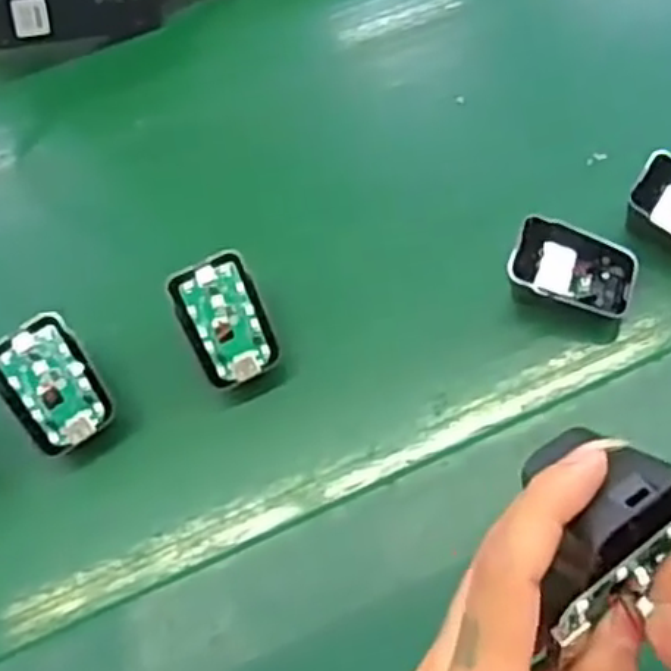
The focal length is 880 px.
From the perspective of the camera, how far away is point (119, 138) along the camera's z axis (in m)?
0.691

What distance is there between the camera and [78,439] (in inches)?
19.60

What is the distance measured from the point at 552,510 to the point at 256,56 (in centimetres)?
54.8

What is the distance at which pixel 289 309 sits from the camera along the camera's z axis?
743 mm

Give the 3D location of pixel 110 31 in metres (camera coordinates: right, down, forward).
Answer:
(-0.158, -0.218, 0.638)

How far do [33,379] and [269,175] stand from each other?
28.7cm

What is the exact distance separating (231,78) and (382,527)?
0.399 metres

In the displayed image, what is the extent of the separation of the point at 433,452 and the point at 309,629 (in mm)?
100

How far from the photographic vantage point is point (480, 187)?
0.730m

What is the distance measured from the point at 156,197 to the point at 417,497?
1.167 feet

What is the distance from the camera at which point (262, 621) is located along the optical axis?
0.458 m

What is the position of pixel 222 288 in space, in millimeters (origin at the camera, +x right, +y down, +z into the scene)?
(-59, -28, 505)

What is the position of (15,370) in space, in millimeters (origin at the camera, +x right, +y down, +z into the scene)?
(-162, 14, 507)

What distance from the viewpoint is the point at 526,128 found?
0.708m

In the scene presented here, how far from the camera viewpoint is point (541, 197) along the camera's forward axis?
71.6 cm

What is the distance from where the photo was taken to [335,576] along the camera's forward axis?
0.462 meters

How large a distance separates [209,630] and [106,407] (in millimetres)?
128

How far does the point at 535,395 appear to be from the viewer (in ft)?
1.566
